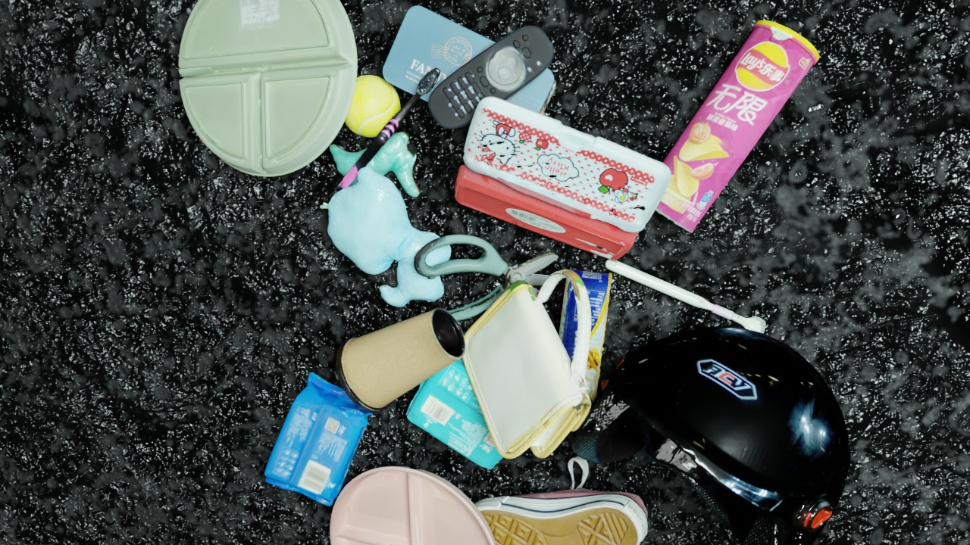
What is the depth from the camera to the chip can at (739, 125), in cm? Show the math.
Edges: (793, 32), (661, 213)
Physical span across the line of sight ≈ 23.2 cm
Span in pixels = sqrt((793 - 661)^2 + (213 - 32)^2) = 224 px
Focal length ≈ 700 px
Depth = focal length * physical span / span in pixels = 700 * 23.2 / 224 = 72.5 cm
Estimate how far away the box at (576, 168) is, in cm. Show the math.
Edges: (464, 142), (652, 214)
Physical span across the line of sight ≈ 20.7 cm
Span in pixels = sqrt((652 - 464)^2 + (214 - 142)^2) = 201 px
Depth = focal length * physical span / span in pixels = 700 * 20.7 / 201 = 72.1 cm
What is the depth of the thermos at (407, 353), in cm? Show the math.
Edges: (343, 388), (452, 316)
Physical span across the line of sight ≈ 14.7 cm
Span in pixels = sqrt((452 - 343)^2 + (388 - 316)^2) = 131 px
Depth = focal length * physical span / span in pixels = 700 * 14.7 / 131 = 78.5 cm
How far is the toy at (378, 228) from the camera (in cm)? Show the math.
Edges: (342, 189), (440, 297)
Physical span across the line of sight ≈ 16.5 cm
Span in pixels = sqrt((440 - 342)^2 + (297 - 189)^2) = 146 px
Depth = focal length * physical span / span in pixels = 700 * 16.5 / 146 = 79.1 cm
